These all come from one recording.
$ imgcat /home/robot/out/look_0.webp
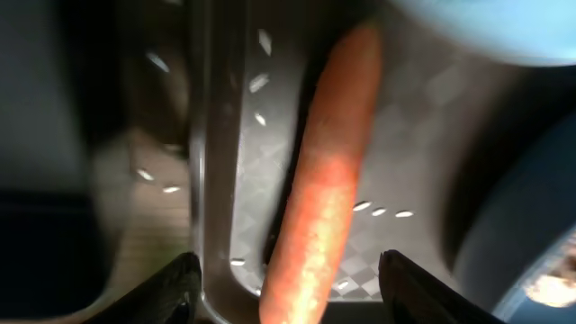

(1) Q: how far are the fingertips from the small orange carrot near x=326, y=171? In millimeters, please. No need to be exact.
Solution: It's 33 millimetres.
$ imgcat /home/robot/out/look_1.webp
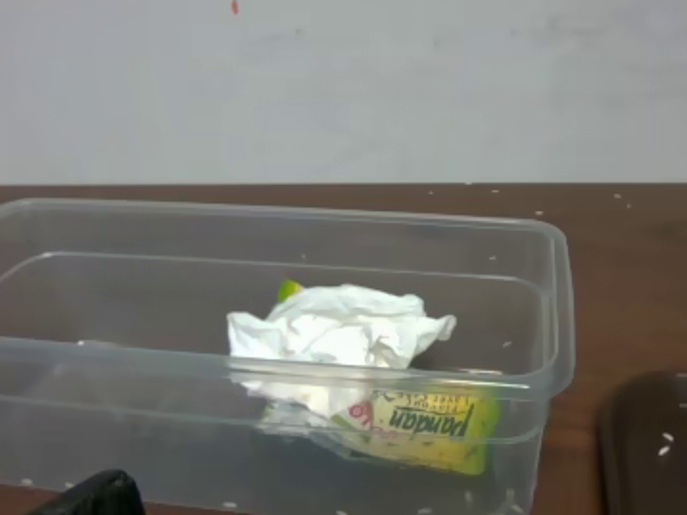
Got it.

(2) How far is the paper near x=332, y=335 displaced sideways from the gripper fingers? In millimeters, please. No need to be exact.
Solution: Roughly 54 millimetres left.
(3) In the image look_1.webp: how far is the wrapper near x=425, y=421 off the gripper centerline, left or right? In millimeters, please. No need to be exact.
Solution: It comes to 5 millimetres left.
